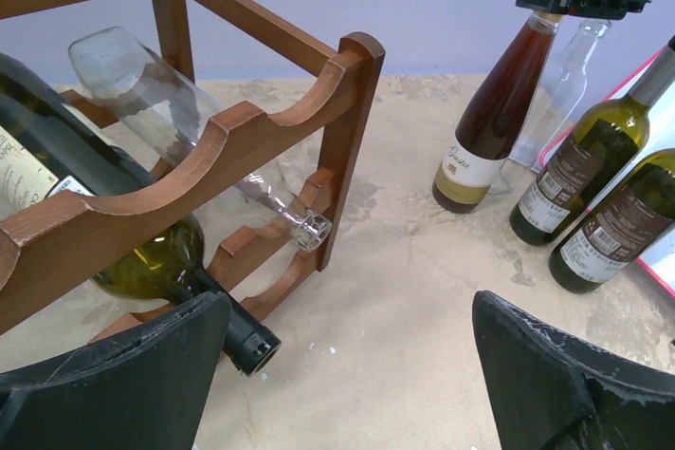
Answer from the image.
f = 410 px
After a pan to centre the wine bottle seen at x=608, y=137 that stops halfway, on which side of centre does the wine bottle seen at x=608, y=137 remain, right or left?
right

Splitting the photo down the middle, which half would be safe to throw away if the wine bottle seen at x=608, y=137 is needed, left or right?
left

